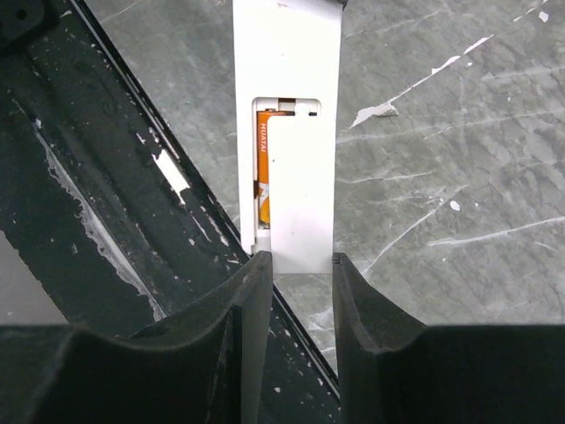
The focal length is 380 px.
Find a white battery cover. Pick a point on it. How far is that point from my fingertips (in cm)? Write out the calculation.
Where the fingertips would meet: pixel (300, 258), depth ≈ 14.9 cm
White battery cover: pixel (300, 189), depth ≈ 14.1 cm
Forward = object depth - fingertip depth = 14.1 - 14.9 = -0.8 cm
Right of the fingertips ≈ 0.0 cm
Down from the fingertips ≈ -2.6 cm
Distance = sqrt(forward^2 + right^2 + down^2) = sqrt((-0.8)^2 + 0.0^2 + (-2.6)^2) = 2.7 cm
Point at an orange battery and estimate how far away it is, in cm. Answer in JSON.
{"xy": [263, 169], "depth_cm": 14.1}
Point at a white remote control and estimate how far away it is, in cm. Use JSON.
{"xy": [287, 71], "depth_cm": 12.8}
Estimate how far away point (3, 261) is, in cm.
24.8
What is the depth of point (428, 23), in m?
0.256
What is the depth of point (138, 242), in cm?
25.4
